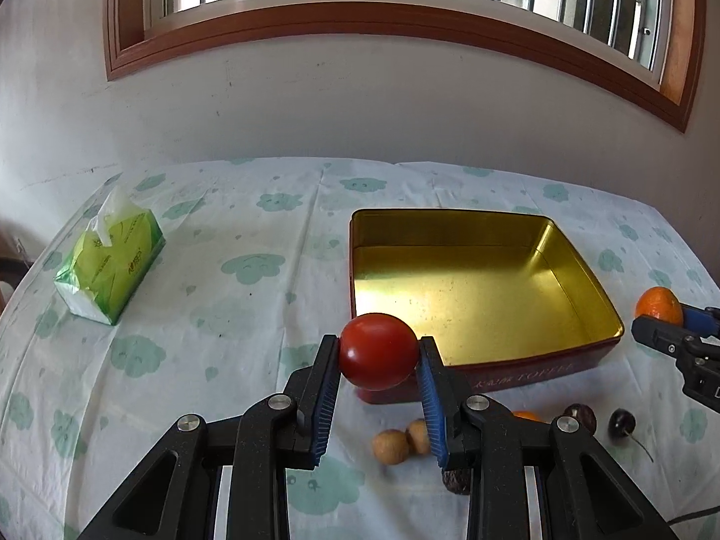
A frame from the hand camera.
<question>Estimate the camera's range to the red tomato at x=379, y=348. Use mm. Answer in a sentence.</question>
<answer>The distance from the camera to the red tomato at x=379, y=348 is 105 mm.</answer>
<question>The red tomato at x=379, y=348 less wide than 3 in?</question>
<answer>Yes</answer>
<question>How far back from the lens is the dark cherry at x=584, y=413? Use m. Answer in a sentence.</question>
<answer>The distance between the lens and the dark cherry at x=584, y=413 is 0.176 m.</answer>
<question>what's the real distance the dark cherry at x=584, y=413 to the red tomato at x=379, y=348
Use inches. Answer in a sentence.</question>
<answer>The real-world distance between the dark cherry at x=584, y=413 and the red tomato at x=379, y=348 is approximately 7.6 in.</answer>
